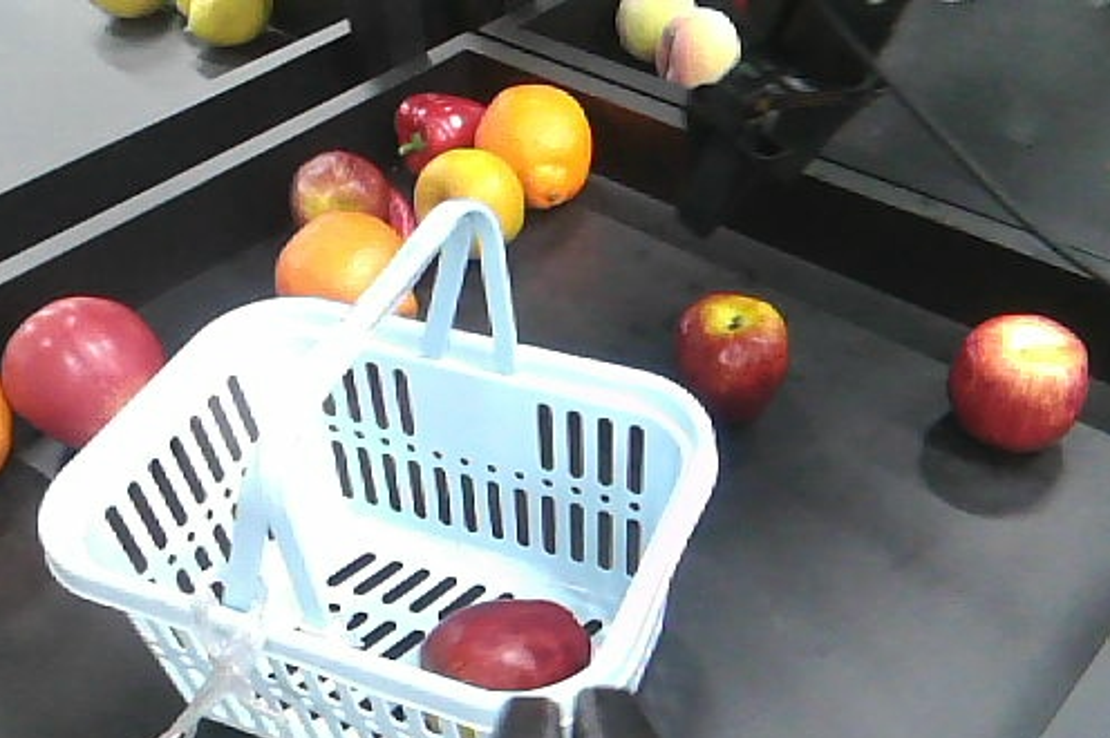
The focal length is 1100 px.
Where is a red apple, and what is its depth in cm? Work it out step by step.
Location: (1021, 367)
Edges: (989, 443), (1050, 321)
Apparent size = sqrt((1050 - 989)^2 + (443 - 321)^2) = 136 px
Actual size ≈ 7.8 cm
Distance from the camera = focal length * actual size / apparent size = 1100 * 7.8 / 136 = 63.1 cm
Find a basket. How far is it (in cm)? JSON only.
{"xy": [334, 475], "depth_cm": 64.5}
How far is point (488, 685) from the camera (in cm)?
49.4
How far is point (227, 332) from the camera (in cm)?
56.3
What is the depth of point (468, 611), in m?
0.532
